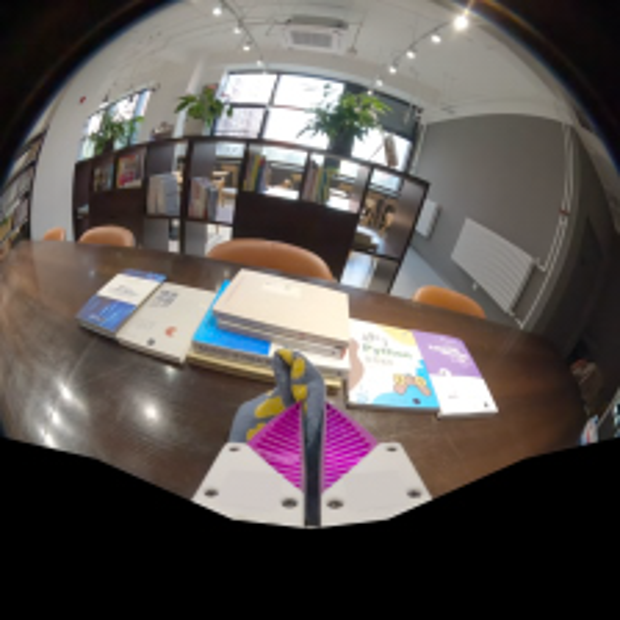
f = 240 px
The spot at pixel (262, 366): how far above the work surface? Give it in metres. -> 0.029
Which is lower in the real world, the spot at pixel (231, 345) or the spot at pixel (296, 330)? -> spot at pixel (231, 345)
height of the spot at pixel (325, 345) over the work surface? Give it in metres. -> 0.070
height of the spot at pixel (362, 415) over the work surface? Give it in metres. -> 0.000
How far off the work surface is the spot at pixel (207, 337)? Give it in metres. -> 0.053
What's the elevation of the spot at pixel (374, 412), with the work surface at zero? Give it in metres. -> 0.000
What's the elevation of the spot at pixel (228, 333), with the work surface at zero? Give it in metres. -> 0.054
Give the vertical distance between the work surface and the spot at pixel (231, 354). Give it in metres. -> 0.039
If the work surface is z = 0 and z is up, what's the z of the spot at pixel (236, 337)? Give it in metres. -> 0.053
